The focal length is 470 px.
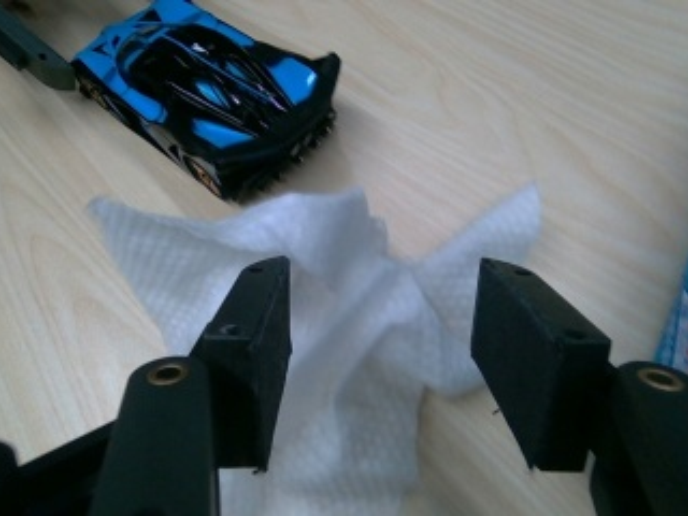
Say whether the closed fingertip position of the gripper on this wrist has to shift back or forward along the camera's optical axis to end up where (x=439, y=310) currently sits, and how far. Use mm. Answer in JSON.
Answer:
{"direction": "forward", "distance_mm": 47}

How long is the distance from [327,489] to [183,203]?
12.7cm

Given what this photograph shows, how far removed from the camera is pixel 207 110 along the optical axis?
0.187 metres

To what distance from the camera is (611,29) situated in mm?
221

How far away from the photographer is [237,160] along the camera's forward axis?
0.172 m

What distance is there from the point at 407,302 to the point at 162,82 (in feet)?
0.457

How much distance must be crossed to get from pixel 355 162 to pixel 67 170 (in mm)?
135

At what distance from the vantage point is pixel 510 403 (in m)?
0.085

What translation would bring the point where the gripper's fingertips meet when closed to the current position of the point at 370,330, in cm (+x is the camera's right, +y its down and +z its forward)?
(0.2, 1.6, 4.4)

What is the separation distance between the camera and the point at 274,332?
0.082 meters

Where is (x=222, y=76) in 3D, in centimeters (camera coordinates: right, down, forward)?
(-5.0, -7.5, 19.2)

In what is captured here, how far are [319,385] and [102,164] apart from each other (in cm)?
15.0

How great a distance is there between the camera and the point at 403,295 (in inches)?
6.34

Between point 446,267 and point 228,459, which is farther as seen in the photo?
point 446,267

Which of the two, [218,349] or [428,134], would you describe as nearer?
[218,349]

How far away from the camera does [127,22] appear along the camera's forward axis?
228mm

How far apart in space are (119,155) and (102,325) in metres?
0.085

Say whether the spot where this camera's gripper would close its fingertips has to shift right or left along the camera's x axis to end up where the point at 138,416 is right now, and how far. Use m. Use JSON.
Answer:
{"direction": "left", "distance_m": 0.032}

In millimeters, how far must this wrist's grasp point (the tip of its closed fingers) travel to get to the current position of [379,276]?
53

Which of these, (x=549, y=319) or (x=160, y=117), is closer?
(x=549, y=319)

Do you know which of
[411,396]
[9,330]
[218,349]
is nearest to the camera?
[218,349]

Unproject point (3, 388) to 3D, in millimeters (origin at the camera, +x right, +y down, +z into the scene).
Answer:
(-124, 47, 166)

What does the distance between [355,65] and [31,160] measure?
0.163 meters

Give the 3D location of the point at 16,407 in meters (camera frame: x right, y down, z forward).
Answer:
(-0.116, 0.053, 0.162)

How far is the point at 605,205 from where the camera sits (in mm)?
176

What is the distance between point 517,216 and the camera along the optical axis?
16.8 cm

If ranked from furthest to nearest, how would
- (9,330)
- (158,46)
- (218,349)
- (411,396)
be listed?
(158,46)
(9,330)
(411,396)
(218,349)
